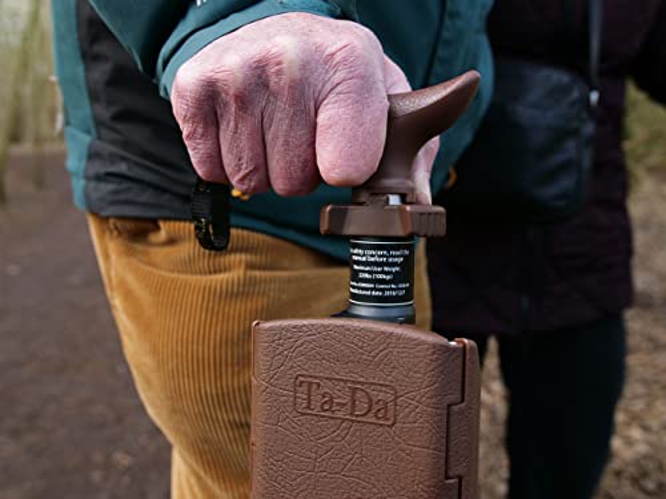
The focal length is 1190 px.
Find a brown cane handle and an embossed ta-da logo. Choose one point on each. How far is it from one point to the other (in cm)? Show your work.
Brown cane handle: at (398, 164), depth ≈ 47.7 cm
Embossed ta-da logo: at (345, 399), depth ≈ 47.2 cm
Offset in the image plane ≈ 9.6 cm
Depth offset = 47.7 − 47.2 = 0.5 cm
Straight-line distance = √(offset in the image plane² + depth offset²) = √(9.6² + 0.5²) = 9.6 cm
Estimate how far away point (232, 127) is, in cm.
46.8
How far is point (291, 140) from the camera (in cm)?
46.2
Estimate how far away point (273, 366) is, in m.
0.484
